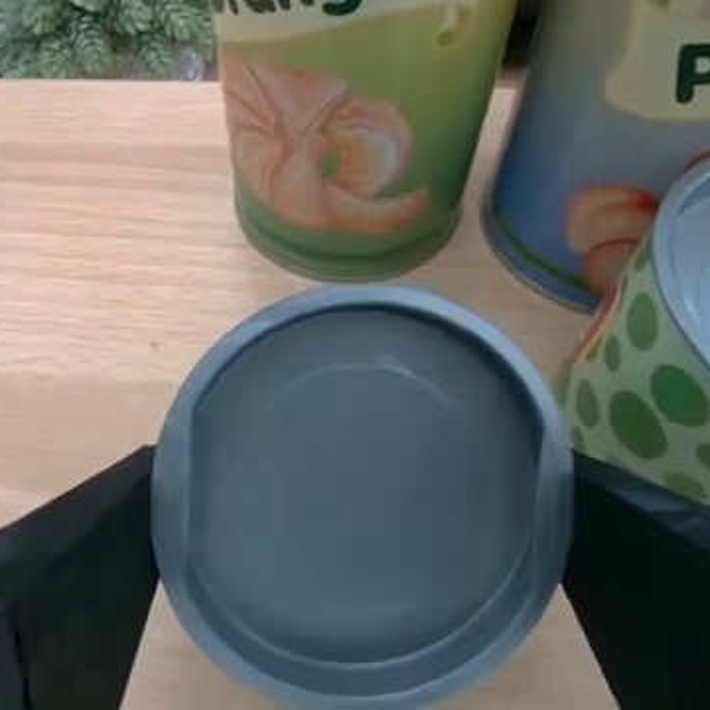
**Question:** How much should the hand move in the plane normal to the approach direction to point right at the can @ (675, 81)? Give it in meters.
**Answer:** Right: 0.057 m / up: 0.063 m.

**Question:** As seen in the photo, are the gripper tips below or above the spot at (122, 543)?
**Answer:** Above.

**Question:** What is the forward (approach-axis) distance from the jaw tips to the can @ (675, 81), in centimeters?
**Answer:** 2.9 cm.

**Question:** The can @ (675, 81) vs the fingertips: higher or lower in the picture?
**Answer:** Higher.

